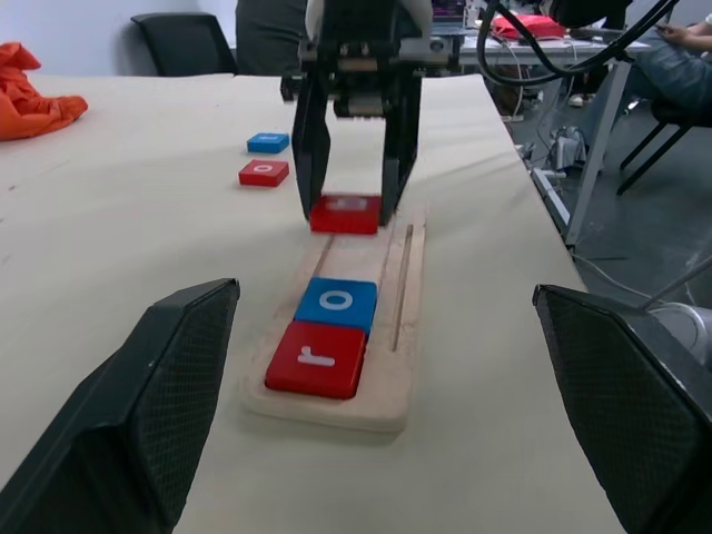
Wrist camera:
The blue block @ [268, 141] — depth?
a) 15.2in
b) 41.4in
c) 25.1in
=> a)
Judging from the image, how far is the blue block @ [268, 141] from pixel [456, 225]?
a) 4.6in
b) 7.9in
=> b)
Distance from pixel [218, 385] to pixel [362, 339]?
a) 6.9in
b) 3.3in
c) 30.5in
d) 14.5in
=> b)
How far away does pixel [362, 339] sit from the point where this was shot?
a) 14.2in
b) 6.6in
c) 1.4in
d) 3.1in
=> b)
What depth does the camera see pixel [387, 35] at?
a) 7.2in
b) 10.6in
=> a)
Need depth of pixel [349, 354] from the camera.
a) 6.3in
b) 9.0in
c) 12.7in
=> a)
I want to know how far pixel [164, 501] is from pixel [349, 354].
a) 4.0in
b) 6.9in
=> a)
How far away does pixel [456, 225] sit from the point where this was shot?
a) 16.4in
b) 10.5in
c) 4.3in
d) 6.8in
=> b)
